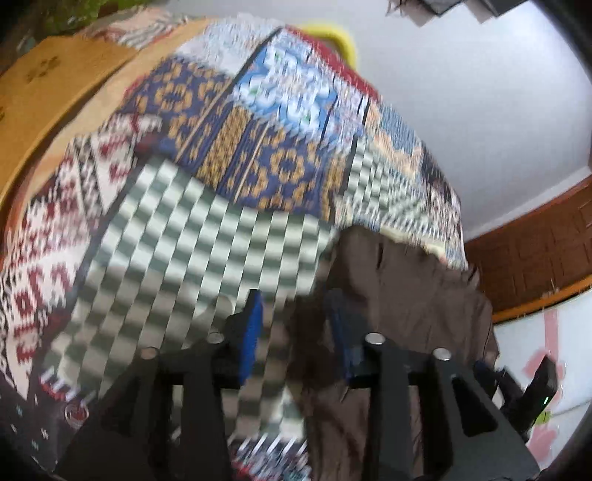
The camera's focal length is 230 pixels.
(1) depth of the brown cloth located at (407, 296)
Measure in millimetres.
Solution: 194 mm
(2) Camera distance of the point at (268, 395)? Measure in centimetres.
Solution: 12.5 cm
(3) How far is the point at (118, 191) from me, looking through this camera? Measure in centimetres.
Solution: 13.6 cm
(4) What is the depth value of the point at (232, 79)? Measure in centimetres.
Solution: 22.6 cm
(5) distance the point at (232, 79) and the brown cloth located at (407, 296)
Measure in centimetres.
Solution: 31.7 cm
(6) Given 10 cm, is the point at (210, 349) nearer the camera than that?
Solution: yes
